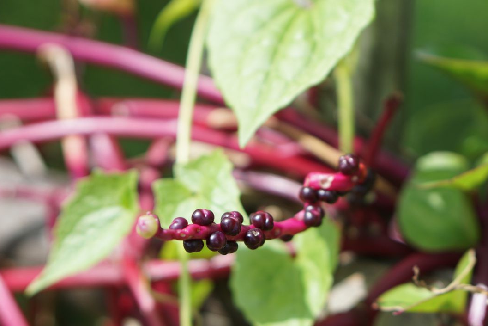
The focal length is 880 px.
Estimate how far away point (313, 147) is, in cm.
36.8
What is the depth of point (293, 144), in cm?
37.3
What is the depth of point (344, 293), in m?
0.341
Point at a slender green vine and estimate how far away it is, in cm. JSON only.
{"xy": [345, 105], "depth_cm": 35.8}
